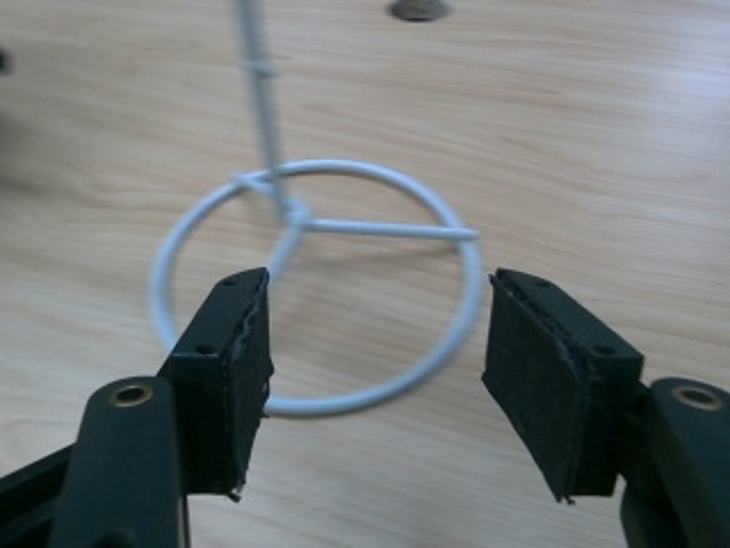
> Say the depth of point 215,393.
7 cm
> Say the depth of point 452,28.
36 cm
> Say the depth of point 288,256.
21 cm
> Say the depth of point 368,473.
15 cm
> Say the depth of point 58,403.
17 cm
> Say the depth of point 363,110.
29 cm
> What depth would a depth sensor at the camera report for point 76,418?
17 cm
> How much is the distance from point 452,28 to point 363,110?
12 cm
